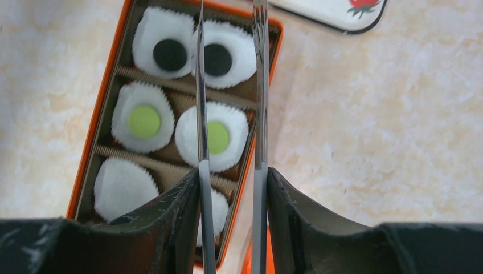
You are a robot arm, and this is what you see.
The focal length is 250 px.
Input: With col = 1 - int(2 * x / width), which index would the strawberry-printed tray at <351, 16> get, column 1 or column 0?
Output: Column 0
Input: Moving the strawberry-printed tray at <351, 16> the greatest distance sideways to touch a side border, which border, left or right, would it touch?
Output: Left
